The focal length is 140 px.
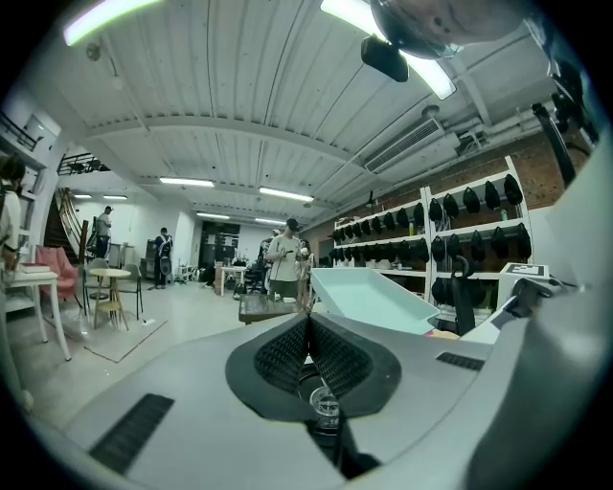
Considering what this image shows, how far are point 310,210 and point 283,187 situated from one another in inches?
59.34

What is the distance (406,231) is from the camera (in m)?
2.03

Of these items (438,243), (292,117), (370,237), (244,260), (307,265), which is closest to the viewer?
(438,243)

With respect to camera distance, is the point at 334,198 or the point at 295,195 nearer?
the point at 295,195

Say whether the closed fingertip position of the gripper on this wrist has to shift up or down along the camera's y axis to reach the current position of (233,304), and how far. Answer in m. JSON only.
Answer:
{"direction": "down", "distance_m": 1.395}

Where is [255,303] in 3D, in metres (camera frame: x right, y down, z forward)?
(-0.508, 0.617, 1.357)

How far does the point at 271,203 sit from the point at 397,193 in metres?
3.64

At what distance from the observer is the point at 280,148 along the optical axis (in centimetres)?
231.4

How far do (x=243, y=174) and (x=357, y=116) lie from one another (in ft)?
9.01

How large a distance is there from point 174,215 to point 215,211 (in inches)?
55.95

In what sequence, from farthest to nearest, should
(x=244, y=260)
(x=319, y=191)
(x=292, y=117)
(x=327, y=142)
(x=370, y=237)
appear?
(x=244, y=260)
(x=319, y=191)
(x=370, y=237)
(x=327, y=142)
(x=292, y=117)

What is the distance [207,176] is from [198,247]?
2.85 m

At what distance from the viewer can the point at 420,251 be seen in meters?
1.40

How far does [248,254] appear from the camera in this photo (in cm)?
494.8

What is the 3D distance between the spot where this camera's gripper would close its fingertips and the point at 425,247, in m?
1.84

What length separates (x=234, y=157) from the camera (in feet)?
8.17

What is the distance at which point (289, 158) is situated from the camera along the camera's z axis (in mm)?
2575

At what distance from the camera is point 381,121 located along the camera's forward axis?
4.953 feet

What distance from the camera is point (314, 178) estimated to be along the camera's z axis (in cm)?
325.1

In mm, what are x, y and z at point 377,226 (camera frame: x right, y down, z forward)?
(1130, -263, 2113)

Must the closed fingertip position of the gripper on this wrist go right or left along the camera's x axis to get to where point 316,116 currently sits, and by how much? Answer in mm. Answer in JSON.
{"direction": "right", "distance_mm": 144}

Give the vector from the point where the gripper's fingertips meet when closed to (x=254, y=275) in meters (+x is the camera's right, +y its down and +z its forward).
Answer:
(-1.702, 1.011, 4.465)

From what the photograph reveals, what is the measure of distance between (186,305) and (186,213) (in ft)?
11.30

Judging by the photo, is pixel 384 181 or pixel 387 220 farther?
pixel 384 181

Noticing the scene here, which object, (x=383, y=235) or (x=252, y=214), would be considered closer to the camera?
(x=383, y=235)

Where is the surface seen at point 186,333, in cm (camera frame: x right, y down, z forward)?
(-166.8, 127.1, 148.0)

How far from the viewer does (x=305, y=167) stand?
2.83 m
